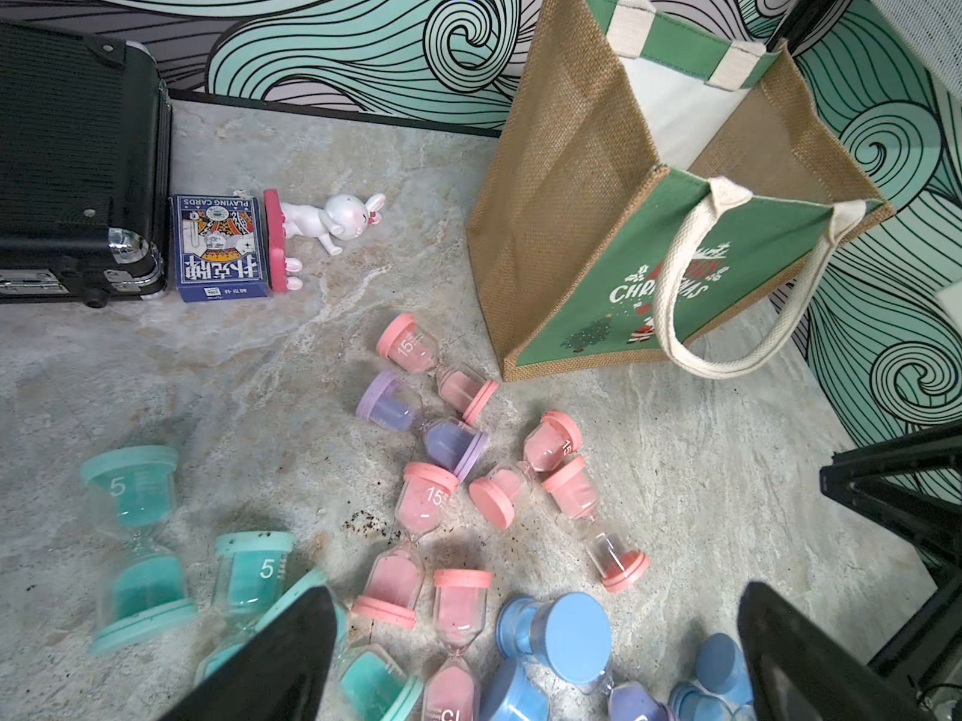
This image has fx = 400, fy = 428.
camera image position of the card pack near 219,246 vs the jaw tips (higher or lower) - Higher.
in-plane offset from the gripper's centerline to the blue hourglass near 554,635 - 1.2 centimetres right, then 15.5 centimetres down.
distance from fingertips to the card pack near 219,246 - 37.9 centimetres.
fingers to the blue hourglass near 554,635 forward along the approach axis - 8.6 centimetres.
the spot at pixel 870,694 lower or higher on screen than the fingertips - Lower.
